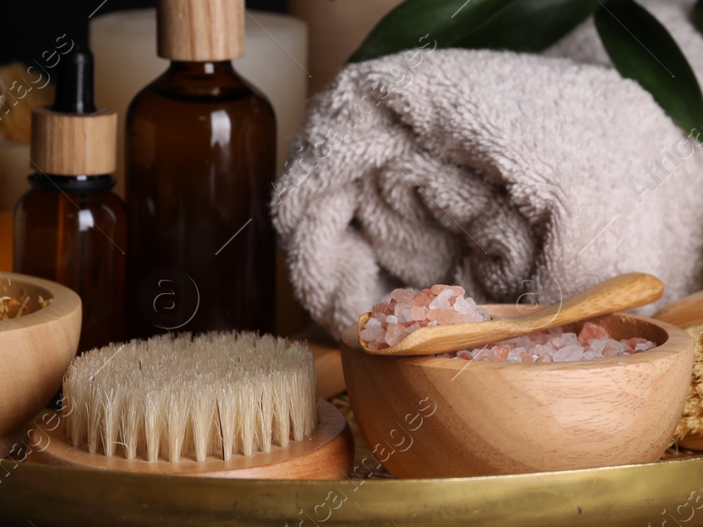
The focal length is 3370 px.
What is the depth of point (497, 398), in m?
0.904
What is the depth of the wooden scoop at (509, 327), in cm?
93.3
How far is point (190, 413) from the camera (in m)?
0.915
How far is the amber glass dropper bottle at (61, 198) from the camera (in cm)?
100.3
